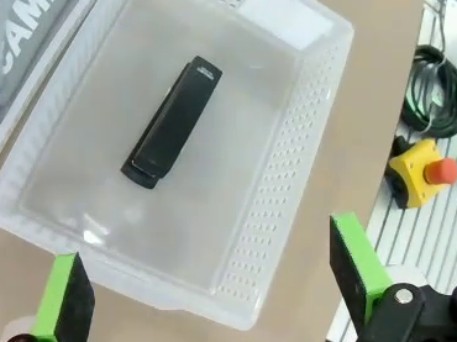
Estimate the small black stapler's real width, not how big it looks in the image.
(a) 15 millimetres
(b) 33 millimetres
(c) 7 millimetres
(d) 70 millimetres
(b) 33 millimetres
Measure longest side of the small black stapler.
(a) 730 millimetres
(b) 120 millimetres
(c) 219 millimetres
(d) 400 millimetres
(b) 120 millimetres
